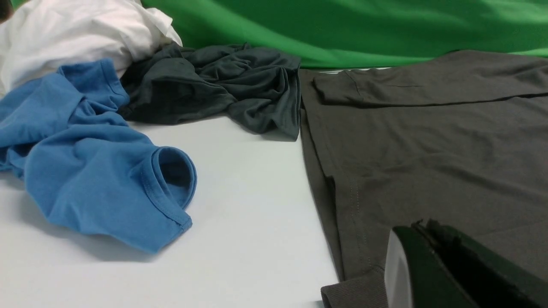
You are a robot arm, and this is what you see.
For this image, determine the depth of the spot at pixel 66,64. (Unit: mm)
498

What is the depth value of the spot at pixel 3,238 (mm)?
351

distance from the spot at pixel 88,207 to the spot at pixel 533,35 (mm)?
728

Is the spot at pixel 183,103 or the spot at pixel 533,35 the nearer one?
spot at pixel 183,103

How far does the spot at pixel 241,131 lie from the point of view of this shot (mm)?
501

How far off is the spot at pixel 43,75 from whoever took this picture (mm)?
496

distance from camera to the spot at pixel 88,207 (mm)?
335

